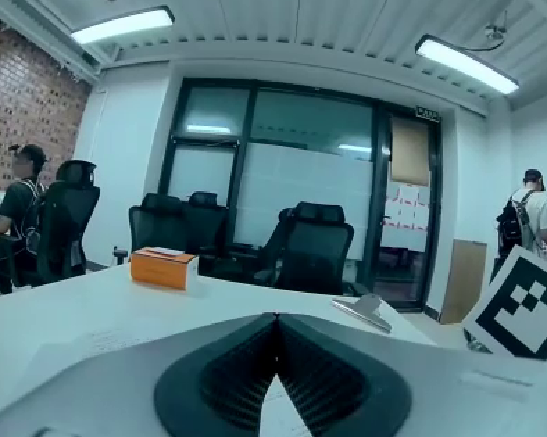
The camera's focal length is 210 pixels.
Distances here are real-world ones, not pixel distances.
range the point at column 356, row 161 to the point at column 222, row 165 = 5 ft
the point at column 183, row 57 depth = 6 ft
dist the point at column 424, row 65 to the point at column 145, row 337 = 10 ft
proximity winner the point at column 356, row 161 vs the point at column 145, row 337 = the point at column 145, row 337
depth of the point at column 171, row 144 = 8 ft
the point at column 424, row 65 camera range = 6 ft
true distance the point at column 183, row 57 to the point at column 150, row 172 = 5 ft
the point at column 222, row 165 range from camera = 8 ft
